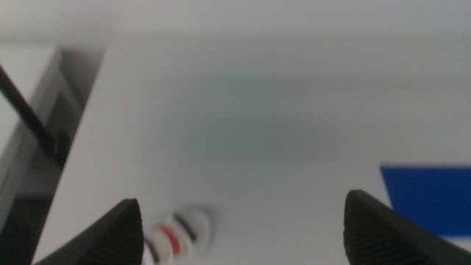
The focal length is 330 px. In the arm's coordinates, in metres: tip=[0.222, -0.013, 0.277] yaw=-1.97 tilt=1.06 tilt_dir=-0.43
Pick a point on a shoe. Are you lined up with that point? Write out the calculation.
Shoe: at (175, 235)
Spot straight below the gripper: below the image
Offset right in the image ≈ -0.058 m
Offset up in the image ≈ 0.087 m
Image right, in the arm's axes = (cos(yaw), sin(yaw)) = (cos(-1.97), sin(-1.97)) = (-0.389, -0.921)
Image up, in the arm's axes = (-sin(yaw), cos(yaw)) = (0.921, -0.389)
Move = offset right · image right + offset up · image up = -0.058 · (-0.389, -0.921) + 0.087 · (0.921, -0.389) = (0.103, 0.020) m
Target = tip + move = (0.222, -0.013) + (0.103, 0.020) = (0.325, 0.007) m
Distance to move = √(0.103² + 0.020²) = 0.105 m
Lined up (within 0.02 m)? 0.105 ≥ 0.02, so no
